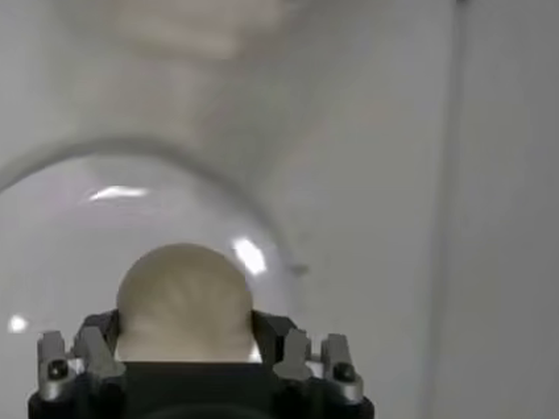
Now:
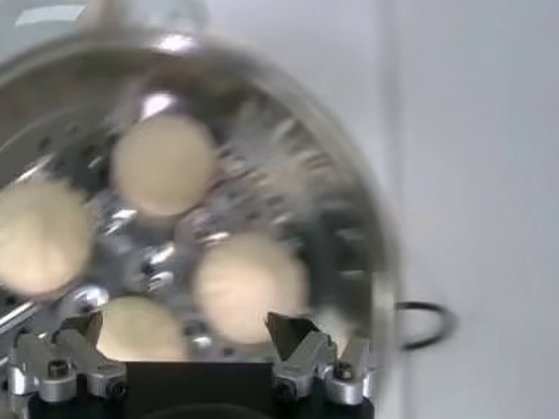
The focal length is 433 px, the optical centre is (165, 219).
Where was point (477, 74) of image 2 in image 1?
out of view
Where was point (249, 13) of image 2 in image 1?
out of view
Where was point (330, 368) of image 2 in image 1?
on the gripper
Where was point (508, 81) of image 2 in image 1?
out of view
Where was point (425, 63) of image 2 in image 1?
out of view
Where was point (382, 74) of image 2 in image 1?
out of view
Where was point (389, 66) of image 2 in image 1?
out of view
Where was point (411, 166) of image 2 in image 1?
out of view
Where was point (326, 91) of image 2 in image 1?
out of view
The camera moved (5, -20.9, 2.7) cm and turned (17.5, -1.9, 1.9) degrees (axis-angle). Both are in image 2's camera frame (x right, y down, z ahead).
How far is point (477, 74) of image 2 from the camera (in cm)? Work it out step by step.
Match in image 1: out of view, so can't triangulate
Depth ≈ 61.4 cm
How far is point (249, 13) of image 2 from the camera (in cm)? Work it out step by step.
Match in image 1: out of view, so can't triangulate
Depth ≈ 58.9 cm
